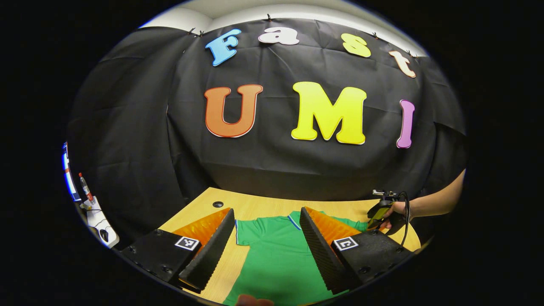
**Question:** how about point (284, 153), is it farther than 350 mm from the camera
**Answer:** Yes.

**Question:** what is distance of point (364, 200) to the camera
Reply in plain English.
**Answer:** Point (364, 200) sits about 582 mm away.

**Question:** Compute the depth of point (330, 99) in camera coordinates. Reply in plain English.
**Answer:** 497 mm from the camera.

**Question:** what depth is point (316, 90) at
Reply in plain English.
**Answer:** Approximately 501 mm.

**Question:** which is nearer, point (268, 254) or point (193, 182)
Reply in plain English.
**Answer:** Point (268, 254), by the look of it.

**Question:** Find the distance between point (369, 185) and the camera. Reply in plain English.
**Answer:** About 556 mm from the camera.

